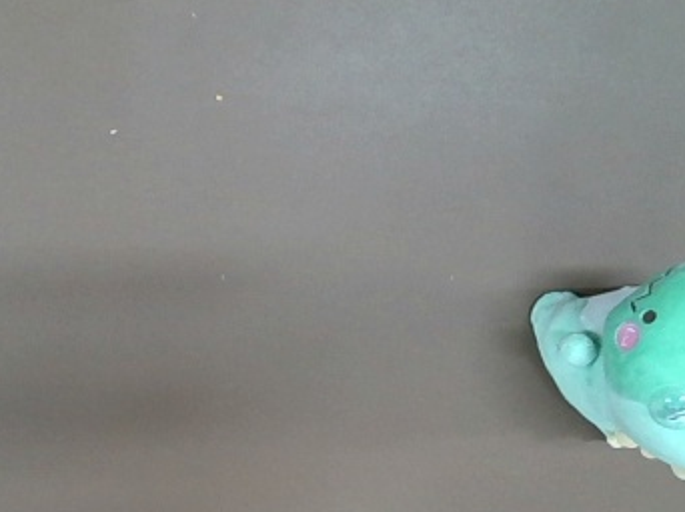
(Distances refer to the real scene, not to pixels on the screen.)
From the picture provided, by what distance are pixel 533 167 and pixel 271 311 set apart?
0.225 meters

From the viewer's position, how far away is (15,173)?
1.894 ft

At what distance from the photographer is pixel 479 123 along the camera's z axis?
23.65 inches

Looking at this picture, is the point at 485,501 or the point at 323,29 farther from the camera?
the point at 485,501

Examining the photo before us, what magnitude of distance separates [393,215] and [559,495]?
0.272m

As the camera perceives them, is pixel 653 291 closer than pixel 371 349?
Yes

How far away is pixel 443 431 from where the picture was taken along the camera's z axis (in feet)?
2.071

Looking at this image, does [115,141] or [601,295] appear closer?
[115,141]

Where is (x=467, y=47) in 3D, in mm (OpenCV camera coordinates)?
(88, -150, 593)

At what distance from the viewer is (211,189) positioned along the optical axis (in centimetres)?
59.1

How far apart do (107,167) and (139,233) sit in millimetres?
55

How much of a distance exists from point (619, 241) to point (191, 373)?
34.7 cm

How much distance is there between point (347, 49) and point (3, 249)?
0.993 feet

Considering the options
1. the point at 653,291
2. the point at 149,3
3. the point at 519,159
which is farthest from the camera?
the point at 519,159

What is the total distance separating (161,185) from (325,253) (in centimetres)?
13.6

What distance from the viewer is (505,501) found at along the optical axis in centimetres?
64.4

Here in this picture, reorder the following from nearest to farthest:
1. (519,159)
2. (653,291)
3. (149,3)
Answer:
(653,291)
(149,3)
(519,159)

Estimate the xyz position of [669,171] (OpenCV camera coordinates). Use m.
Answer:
(0.242, -0.061, 0.617)

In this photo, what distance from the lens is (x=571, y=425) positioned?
63.9 centimetres

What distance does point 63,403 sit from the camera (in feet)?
1.981

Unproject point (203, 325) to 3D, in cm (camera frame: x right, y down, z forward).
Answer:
(-11.1, 5.5, 60.4)

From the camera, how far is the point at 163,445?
2.017ft

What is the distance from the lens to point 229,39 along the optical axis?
0.578 m
